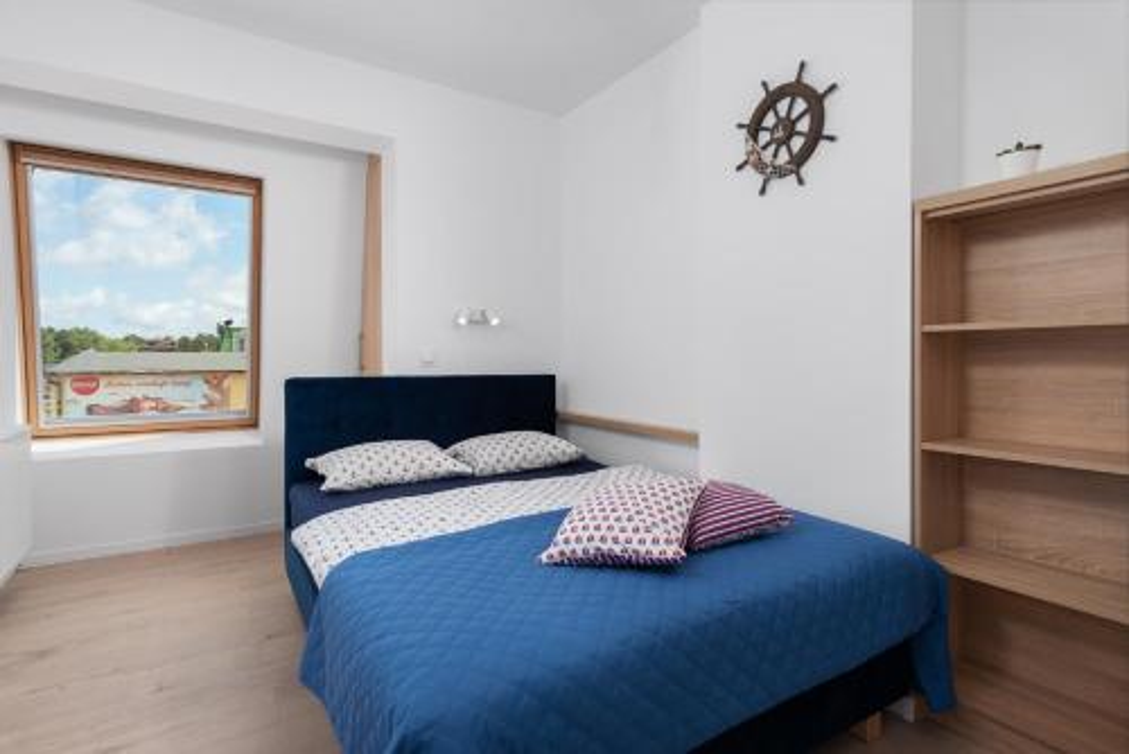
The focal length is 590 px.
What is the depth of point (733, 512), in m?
1.745
